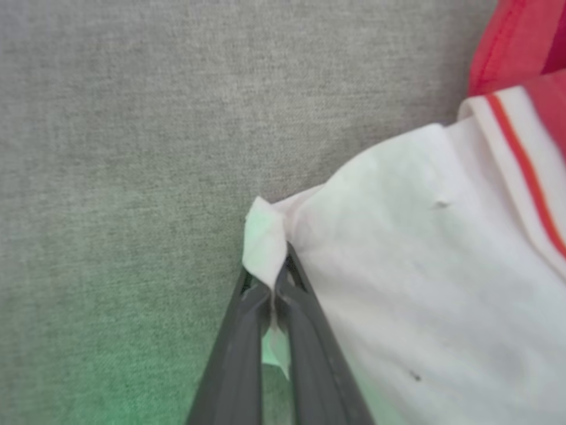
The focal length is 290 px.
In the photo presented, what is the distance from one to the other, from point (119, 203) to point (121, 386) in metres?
0.062

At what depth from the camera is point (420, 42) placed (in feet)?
0.393

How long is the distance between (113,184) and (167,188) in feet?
0.062

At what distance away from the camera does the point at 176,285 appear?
0.100m

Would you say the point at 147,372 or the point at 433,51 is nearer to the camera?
the point at 147,372

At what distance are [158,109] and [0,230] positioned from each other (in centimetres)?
7.0

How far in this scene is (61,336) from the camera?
0.095m

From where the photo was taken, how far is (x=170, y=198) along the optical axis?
103 mm

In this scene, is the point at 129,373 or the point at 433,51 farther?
the point at 433,51

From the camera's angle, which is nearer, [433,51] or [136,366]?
[136,366]

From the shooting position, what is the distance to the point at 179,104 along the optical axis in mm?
107

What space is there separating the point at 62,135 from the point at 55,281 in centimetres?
5.2

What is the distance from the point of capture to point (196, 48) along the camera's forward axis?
0.110 metres

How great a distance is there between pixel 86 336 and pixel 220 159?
0.247 ft

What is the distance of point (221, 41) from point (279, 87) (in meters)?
0.030

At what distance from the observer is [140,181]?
0.337 feet

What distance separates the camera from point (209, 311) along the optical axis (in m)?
0.101

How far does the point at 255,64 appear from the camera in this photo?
112 mm

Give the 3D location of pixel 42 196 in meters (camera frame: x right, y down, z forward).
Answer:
(-0.085, -0.005, 0.099)

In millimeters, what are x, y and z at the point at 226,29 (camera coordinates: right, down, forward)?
(-22, -73, 113)

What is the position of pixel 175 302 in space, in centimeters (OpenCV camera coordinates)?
(-3.7, 3.1, 10.0)
